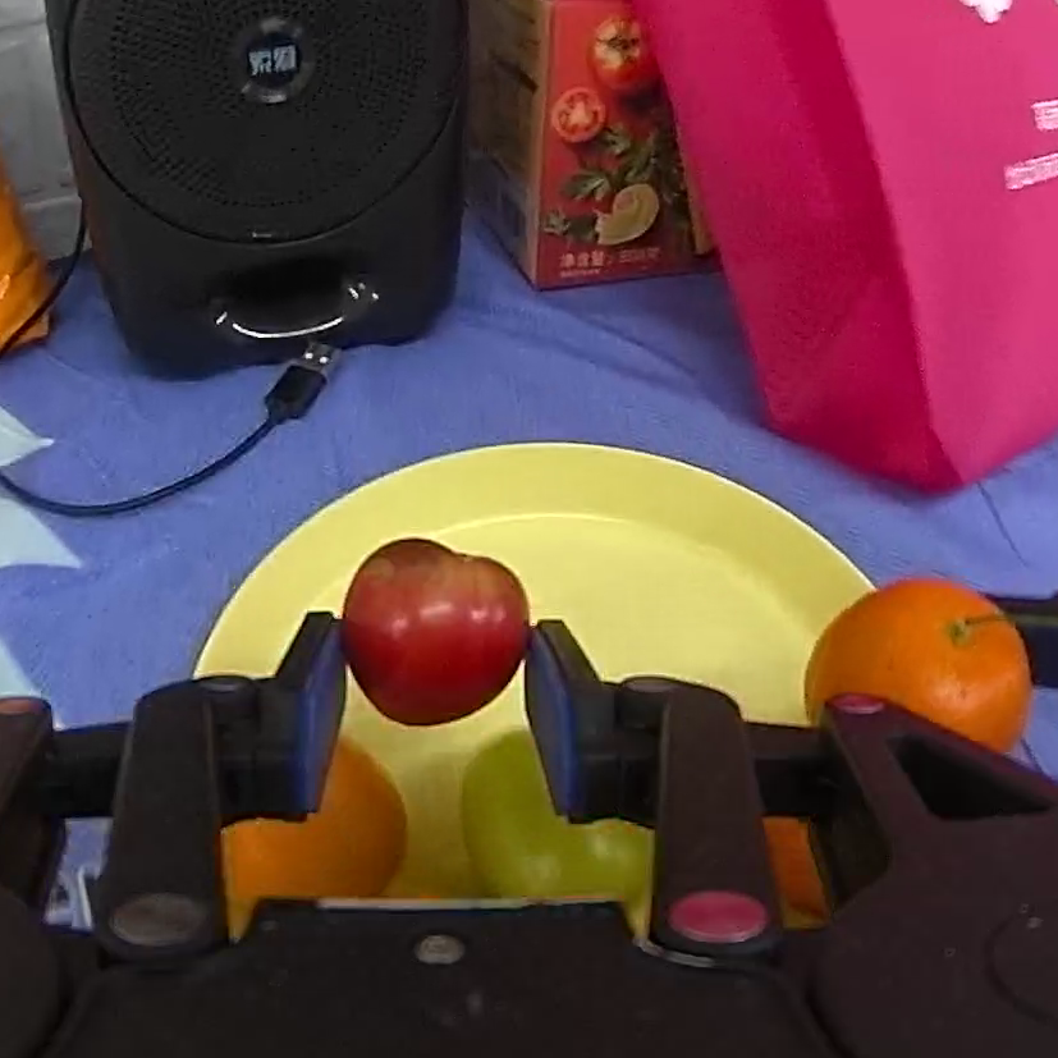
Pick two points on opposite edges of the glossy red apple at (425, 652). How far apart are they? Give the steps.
Actual span ≈ 2.9 cm
Edges: (402, 724), (459, 551)
Span in the image = √((459 − 402)² + (724 − 551)²) = 182 px
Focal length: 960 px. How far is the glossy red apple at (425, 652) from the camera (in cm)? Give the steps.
Depth = focal length × actual span ÷ span in the image = 960 × 2.9 ÷ 182 = 15.3 cm
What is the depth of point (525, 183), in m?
0.345
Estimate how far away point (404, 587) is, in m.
0.146
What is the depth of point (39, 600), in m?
0.244
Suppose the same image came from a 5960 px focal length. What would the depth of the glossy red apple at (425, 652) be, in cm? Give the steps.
Depth = focal length × actual span ÷ span in the image = 5960 × 2.9 ÷ 182 = 95.0 cm
